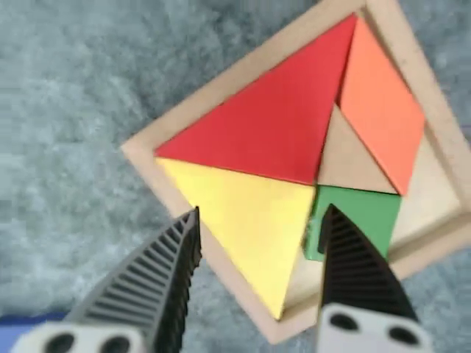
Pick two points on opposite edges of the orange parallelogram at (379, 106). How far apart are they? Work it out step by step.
True span ≈ 2.4 cm
Opposite edges: (351, 125), (407, 89)
Span in pixels = sqrt((407 - 351)^2 + (125 - 89)^2) = 67 px
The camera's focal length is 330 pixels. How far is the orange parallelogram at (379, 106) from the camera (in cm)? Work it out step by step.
Distance = focal length * true span / span in pixels = 330 * 2.4 / 67 = 11.8 cm
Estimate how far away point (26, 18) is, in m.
0.12
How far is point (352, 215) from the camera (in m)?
0.14
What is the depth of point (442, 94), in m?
0.12
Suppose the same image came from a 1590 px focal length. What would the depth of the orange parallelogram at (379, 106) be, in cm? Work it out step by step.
Distance = focal length * true span / span in pixels = 1590 * 2.4 / 67 = 57.0 cm
